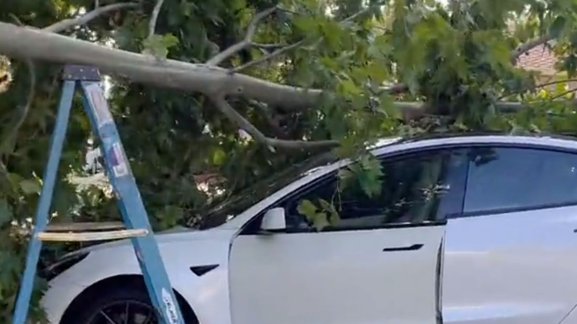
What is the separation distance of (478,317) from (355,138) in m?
1.28

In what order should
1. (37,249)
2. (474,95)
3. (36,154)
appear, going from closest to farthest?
(37,249) → (36,154) → (474,95)

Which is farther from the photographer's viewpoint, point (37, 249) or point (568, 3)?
point (568, 3)

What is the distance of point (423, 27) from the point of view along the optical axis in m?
5.94

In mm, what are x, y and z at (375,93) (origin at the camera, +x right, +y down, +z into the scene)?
(523, -415, 6176)

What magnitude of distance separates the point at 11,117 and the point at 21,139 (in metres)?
0.15

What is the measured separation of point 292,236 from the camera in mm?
6036

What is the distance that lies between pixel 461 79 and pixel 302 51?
45.9 inches

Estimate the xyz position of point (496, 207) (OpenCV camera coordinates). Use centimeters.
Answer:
(124, 27, 614)

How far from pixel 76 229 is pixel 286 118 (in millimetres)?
2165

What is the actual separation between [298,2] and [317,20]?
0.39 meters

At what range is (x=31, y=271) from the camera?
4.87m

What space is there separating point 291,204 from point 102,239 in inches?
57.9

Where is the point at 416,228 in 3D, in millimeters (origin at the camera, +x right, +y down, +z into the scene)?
(756, 393, 6044)

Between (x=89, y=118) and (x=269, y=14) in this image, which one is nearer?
(x=89, y=118)

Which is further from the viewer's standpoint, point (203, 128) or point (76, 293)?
point (203, 128)

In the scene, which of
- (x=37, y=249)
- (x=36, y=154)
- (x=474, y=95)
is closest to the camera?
(x=37, y=249)

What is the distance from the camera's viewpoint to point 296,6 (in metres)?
6.54

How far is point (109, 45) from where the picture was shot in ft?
20.0

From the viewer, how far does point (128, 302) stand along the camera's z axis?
19.6 ft

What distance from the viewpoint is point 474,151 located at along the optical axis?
20.5ft

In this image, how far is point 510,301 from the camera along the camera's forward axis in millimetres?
6027

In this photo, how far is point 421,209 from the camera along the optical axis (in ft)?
20.1
